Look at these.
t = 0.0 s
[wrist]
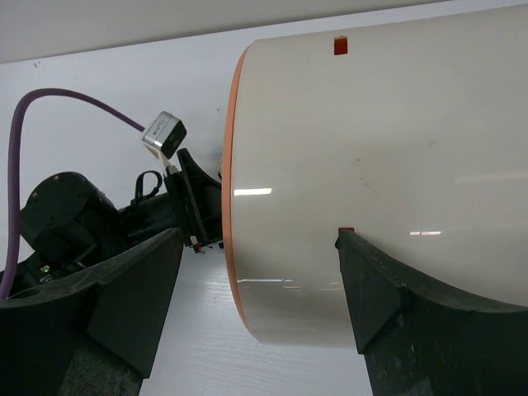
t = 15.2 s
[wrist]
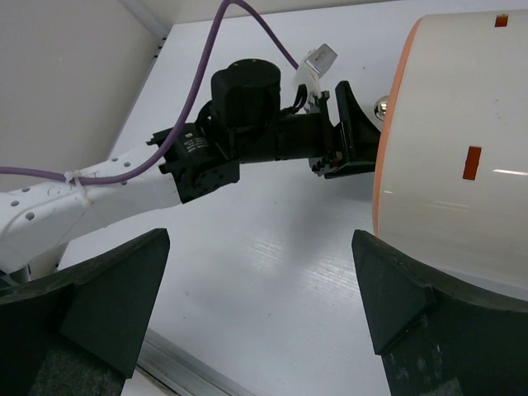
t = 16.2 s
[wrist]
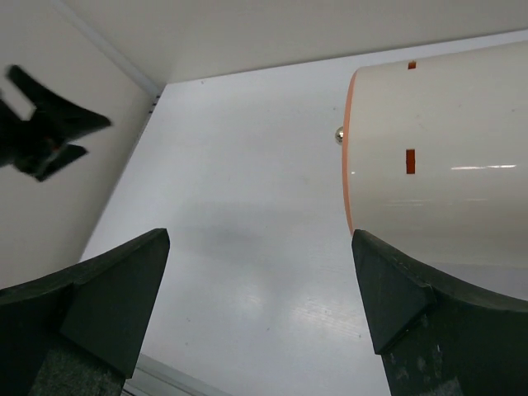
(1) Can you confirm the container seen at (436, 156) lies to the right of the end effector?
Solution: yes
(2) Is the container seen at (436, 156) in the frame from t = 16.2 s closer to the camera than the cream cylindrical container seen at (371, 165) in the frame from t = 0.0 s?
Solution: no
